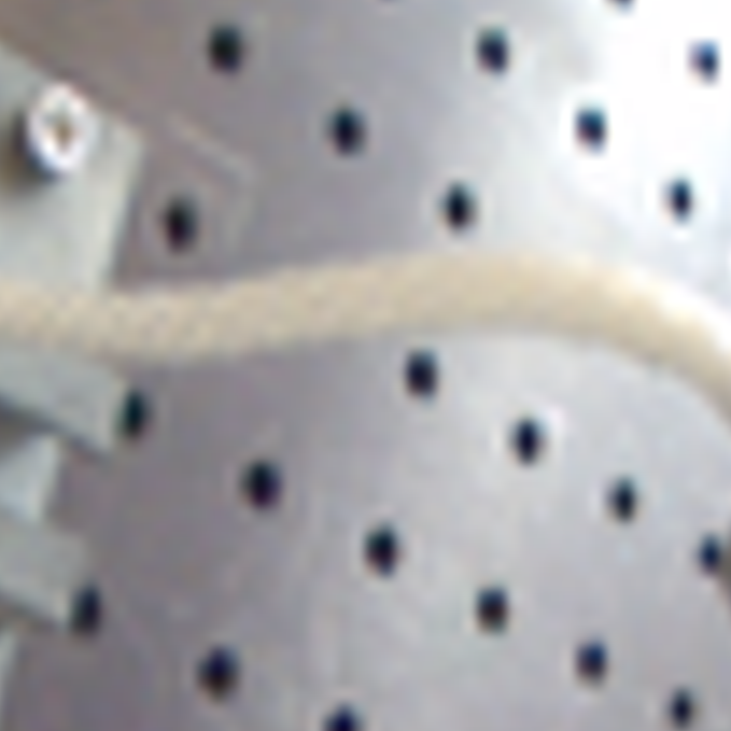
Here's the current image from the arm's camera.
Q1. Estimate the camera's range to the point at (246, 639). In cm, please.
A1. about 23.7 centimeters

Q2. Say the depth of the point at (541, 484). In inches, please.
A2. about 10.6 inches

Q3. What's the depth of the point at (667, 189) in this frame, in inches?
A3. about 11.7 inches

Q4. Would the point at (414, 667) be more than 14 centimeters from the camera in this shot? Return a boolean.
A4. true

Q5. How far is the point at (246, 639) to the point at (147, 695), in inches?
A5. about 0.7 inches

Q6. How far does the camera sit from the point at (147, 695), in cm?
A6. about 22.7 centimeters

